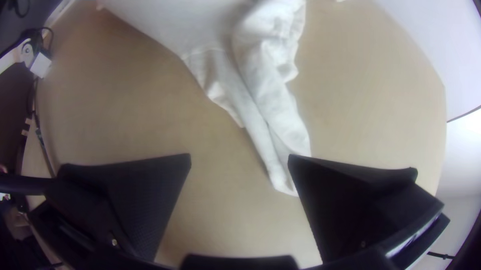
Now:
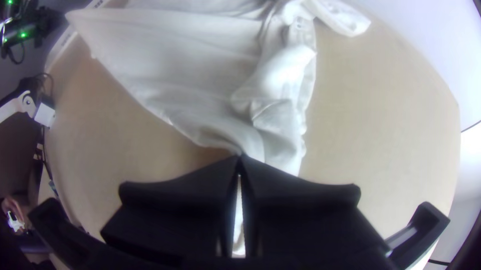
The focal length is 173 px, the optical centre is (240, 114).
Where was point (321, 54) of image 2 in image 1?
[310, 9]
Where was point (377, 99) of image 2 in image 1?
[360, 50]
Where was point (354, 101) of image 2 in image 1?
[339, 46]
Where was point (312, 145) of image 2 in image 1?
[301, 70]
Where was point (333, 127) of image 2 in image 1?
[320, 60]
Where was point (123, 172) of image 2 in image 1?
[116, 96]
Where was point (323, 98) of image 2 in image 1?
[311, 38]
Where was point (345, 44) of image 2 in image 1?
[332, 6]
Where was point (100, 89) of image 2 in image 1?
[104, 31]
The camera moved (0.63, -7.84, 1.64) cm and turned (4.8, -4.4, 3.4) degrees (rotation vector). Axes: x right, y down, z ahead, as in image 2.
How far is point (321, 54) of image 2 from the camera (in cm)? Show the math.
Same point in image 1: (310, 9)
Lens distortion: too large to triangulate
Depth ≈ 22.6 cm
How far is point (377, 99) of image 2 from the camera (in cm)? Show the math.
Same point in image 1: (360, 50)
Lens distortion: too large to triangulate
Depth ≈ 19.5 cm
